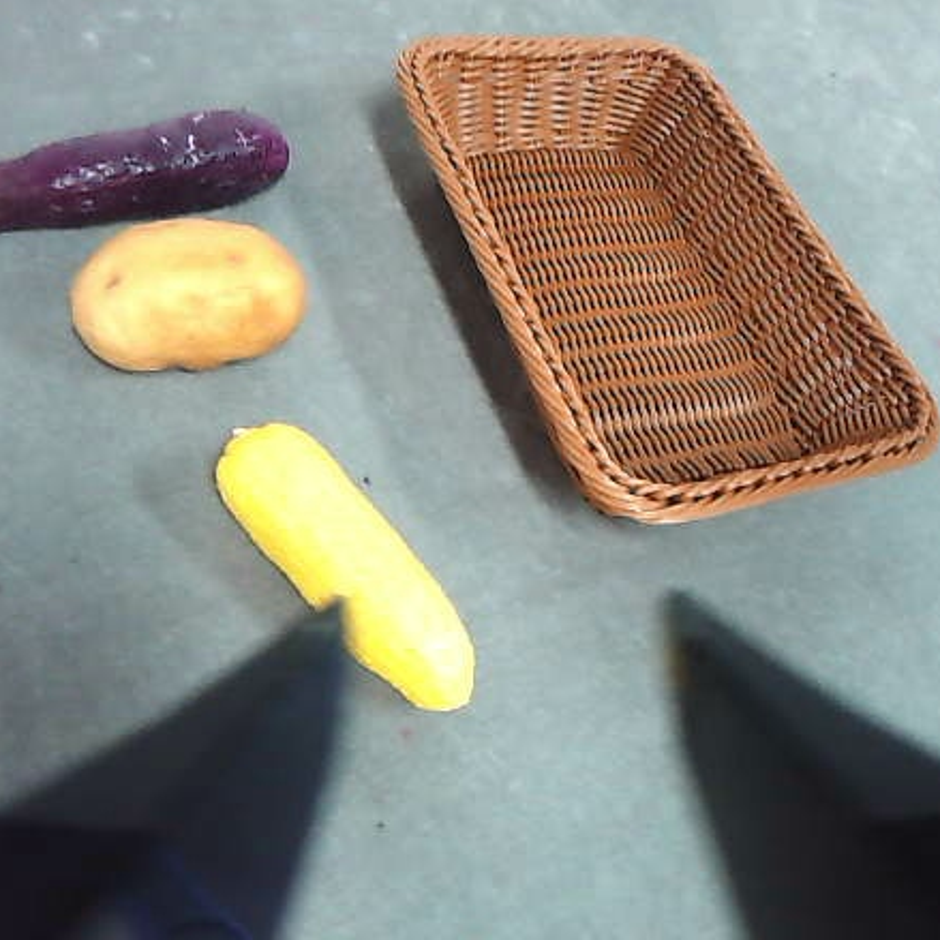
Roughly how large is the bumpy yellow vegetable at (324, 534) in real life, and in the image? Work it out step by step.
True span ≈ 13.5 cm
Opposite edges: (236, 433), (468, 699)
Span in pixels = √((468 − 236)² + (699 − 433)²) = 353 px
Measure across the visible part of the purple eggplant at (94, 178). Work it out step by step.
True span ≈ 3.7 cm
Opposite edges: (87, 138), (103, 222)
Span in pixels = √((103 − 87)² + (222 − 138)²) = 86 px
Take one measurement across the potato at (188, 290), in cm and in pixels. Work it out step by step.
True span ≈ 6.2 cm
Opposite edges: (188, 219), (188, 369)
Span in pixels = 369 − 219 = 150 px
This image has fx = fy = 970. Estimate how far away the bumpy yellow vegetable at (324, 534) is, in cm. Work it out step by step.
Distance from the camera = focal length × true span ÷ span in pixels = 970 × 13.5 ÷ 353 = 37.1 cm
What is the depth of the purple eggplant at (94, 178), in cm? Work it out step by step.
Distance from the camera = focal length × true span ÷ span in pixels = 970 × 3.7 ÷ 86 = 41.7 cm
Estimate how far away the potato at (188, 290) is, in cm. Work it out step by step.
Distance from the camera = focal length × true span ÷ span in pixels = 970 × 6.2 ÷ 150 = 40.1 cm
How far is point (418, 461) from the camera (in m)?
0.435
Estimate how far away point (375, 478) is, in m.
0.424
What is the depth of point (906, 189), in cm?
67.7
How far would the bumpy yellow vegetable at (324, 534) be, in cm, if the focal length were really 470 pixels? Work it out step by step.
Distance from the camera = focal length × true span ÷ span in pixels = 470 × 13.5 ÷ 353 = 18.0 cm
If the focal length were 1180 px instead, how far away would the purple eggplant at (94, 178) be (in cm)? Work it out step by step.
Distance from the camera = focal length × true span ÷ span in pixels = 1180 × 3.7 ÷ 86 = 50.8 cm
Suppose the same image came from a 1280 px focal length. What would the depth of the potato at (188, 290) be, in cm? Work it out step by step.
Distance from the camera = focal length × true span ÷ span in pixels = 1280 × 6.2 ÷ 150 = 52.9 cm
